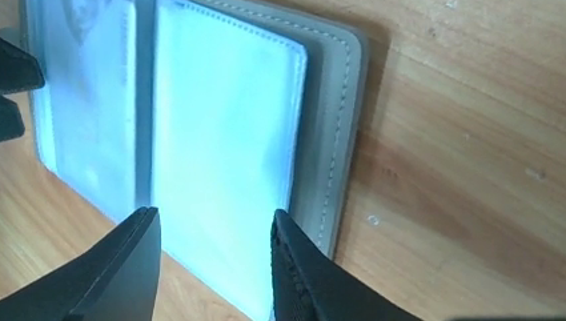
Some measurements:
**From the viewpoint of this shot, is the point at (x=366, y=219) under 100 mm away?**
No

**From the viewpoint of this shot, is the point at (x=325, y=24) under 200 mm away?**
Yes

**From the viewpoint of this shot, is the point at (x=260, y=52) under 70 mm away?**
No

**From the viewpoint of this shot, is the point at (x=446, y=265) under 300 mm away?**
Yes

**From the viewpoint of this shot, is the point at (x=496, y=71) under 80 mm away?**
No

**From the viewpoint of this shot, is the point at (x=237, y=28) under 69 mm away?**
No

